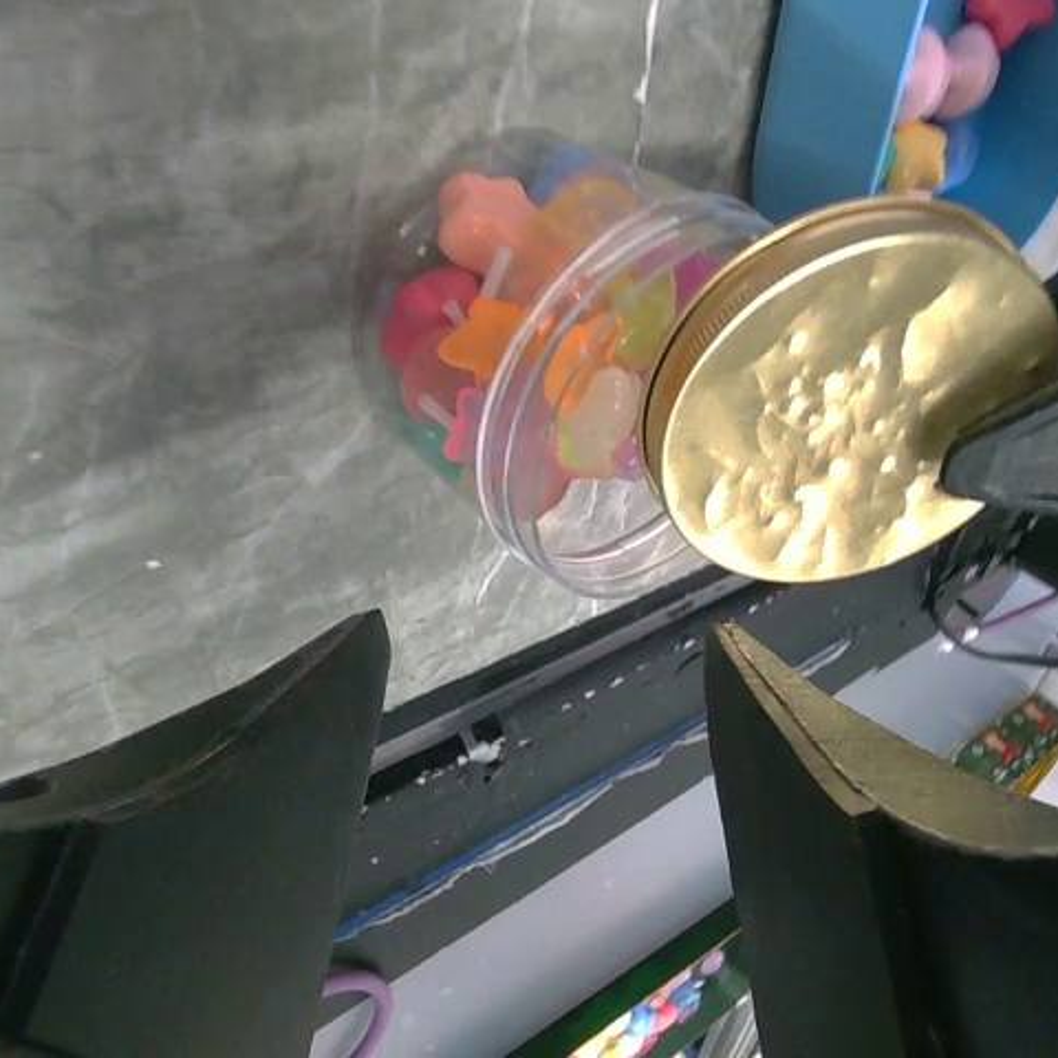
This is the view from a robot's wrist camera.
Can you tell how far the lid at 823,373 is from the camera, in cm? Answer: The lid at 823,373 sits about 16 cm away.
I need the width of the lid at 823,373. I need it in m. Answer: I'd put it at 0.08 m.
